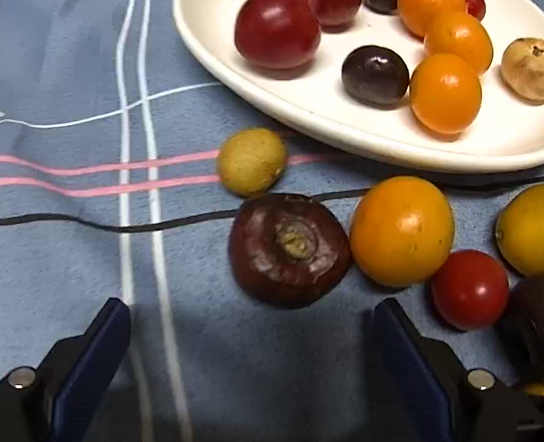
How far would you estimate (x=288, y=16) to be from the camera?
15.2 centimetres

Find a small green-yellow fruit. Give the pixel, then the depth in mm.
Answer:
(252, 161), 140 mm

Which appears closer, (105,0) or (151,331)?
(151,331)

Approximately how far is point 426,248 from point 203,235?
82 millimetres

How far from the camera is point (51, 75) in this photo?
0.194m

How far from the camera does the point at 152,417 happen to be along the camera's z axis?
0.360 feet

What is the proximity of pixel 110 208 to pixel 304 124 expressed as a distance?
0.087 m

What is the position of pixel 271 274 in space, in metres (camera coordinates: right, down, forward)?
(0.000, 0.017, 0.120)

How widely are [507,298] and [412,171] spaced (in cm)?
6.9

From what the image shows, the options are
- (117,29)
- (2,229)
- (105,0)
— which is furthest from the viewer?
(105,0)

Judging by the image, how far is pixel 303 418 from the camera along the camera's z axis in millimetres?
112

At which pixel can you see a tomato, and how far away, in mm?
[469, 291], 111 mm

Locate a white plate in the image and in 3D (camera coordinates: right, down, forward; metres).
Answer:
(373, 136), at (0.035, -0.028, 0.124)

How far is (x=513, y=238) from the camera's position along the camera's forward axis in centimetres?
12.4

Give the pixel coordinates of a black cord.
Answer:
(33, 217)

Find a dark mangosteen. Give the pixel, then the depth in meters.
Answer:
(287, 249), 0.123 meters

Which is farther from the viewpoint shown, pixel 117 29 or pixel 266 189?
pixel 117 29

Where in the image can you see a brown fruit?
(534,69)

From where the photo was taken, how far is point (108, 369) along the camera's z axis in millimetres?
93

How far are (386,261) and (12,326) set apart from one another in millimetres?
138

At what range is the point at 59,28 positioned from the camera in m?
0.212

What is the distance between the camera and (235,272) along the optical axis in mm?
125

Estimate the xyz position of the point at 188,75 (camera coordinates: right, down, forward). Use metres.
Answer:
(-0.043, -0.075, 0.183)
